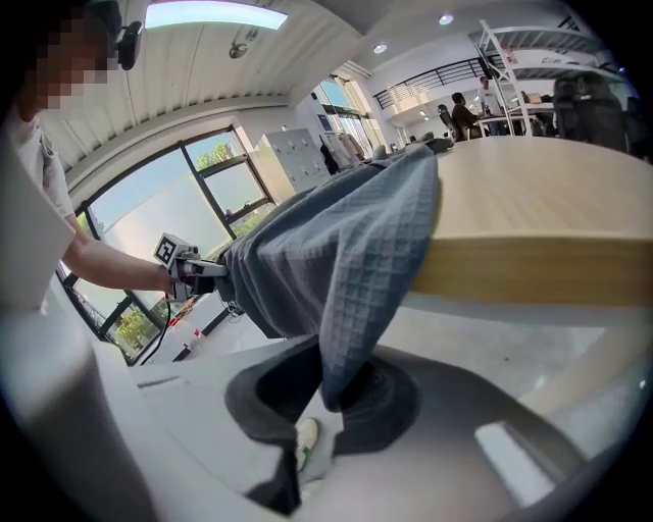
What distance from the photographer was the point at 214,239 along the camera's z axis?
2006 millimetres

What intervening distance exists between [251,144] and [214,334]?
9.318ft

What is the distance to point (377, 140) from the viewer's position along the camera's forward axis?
5.087m

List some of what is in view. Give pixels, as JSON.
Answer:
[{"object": "garment", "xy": [358, 275]}]

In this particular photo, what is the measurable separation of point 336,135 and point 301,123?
2.588 feet

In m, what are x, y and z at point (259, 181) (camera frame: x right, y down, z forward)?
(-1.192, -1.381, 2.381)

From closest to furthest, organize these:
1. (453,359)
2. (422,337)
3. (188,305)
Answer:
(453,359)
(422,337)
(188,305)

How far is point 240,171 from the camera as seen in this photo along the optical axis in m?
2.172

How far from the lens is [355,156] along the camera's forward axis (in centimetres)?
307.1

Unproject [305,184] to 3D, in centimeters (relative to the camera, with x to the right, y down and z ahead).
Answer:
(-34.6, -118.8, 221.0)

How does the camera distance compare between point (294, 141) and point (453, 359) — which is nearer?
point (453, 359)

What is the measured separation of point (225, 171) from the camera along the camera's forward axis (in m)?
2.012

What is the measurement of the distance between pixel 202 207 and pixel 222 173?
2.112 feet

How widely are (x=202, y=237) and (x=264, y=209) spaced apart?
3.735 ft

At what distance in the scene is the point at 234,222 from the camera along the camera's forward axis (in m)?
2.198

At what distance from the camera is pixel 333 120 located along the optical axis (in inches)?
141.86

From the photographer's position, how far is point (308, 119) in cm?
268.2

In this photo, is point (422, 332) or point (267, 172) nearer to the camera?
point (422, 332)
